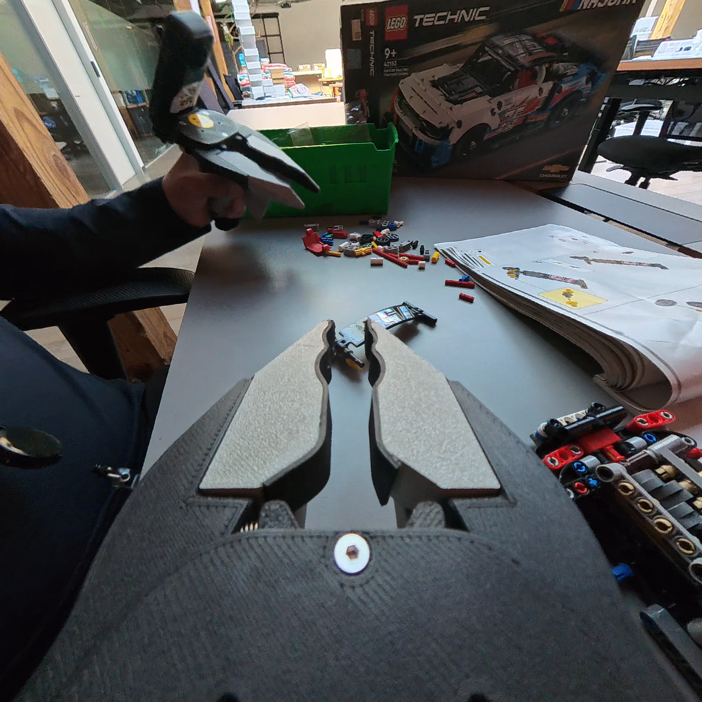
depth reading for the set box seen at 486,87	52.6 cm.
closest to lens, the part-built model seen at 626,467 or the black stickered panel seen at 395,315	The part-built model.
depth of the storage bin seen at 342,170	45.1 cm.
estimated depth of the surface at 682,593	12.4 cm.
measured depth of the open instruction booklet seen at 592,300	24.3 cm.
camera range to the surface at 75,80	316.9 cm.
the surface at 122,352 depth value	93.3 cm.
